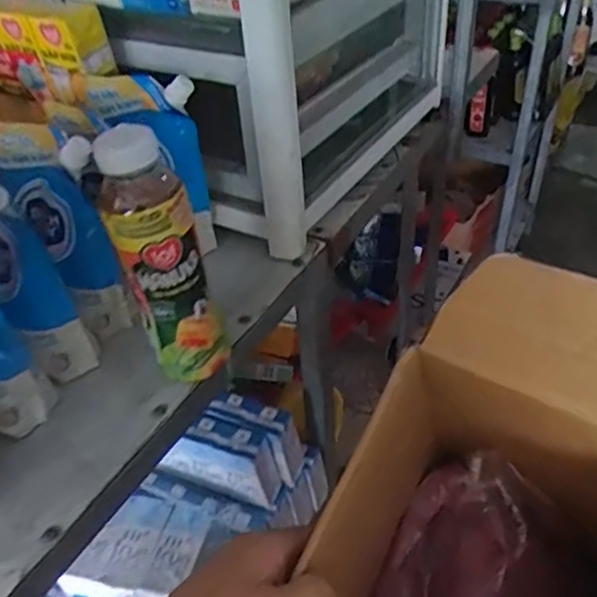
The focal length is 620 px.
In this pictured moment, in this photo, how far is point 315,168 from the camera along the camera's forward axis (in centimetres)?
61.2

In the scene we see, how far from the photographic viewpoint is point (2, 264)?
1.569 feet

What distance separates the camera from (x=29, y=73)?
58.5cm

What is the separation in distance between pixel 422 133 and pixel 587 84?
1.532 metres

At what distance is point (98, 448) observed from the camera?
0.465 meters

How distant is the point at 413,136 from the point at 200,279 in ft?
1.485

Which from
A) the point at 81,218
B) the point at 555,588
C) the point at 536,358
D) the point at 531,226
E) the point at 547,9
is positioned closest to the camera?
the point at 536,358

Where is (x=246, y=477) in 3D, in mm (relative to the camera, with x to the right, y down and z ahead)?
(-61, 212, 731)

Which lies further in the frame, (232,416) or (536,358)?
(232,416)

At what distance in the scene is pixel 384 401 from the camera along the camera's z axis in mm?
365

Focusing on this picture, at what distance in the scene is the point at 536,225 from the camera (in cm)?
222.8

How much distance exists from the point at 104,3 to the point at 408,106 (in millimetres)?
383

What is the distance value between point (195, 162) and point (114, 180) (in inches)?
7.14

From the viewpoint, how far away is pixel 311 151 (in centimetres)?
61.3

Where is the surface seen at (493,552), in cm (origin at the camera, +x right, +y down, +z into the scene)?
(12.0, 15.6, 38.0)

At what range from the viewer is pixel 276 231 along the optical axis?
0.601 metres

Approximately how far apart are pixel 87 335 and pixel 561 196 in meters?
2.183

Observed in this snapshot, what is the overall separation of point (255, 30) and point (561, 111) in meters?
1.805

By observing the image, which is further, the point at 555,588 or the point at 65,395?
the point at 65,395

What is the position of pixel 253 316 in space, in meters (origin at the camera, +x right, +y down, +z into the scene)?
(-0.041, 0.017, 0.568)

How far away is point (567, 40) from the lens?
1806mm

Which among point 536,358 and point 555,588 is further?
point 555,588

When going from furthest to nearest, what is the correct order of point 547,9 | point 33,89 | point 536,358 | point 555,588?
1. point 547,9
2. point 33,89
3. point 555,588
4. point 536,358
